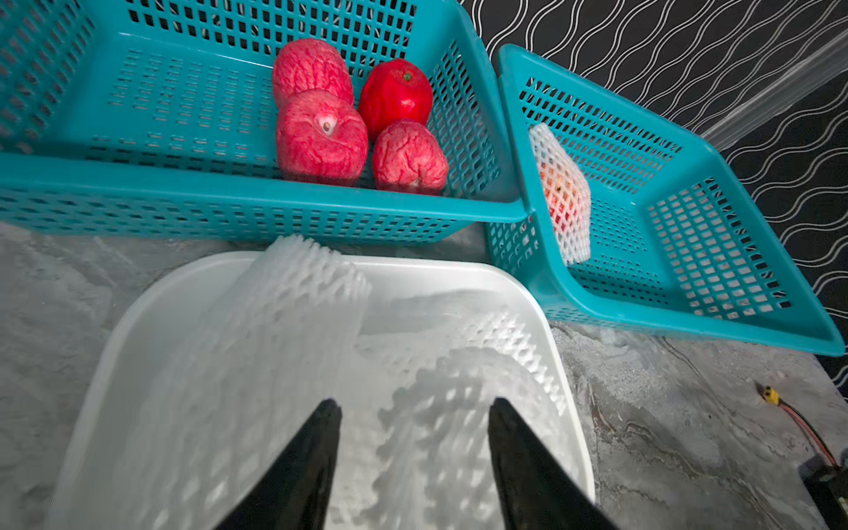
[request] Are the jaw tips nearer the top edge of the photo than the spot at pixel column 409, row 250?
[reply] no
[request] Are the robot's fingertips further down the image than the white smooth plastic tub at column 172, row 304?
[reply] yes
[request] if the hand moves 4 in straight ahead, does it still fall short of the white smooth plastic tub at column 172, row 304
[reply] no
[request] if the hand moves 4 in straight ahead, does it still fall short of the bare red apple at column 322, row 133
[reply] yes
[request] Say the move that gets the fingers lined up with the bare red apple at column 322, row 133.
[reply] left by 2.8 in; up by 2.4 in
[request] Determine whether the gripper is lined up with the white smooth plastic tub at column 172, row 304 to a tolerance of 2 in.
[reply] no
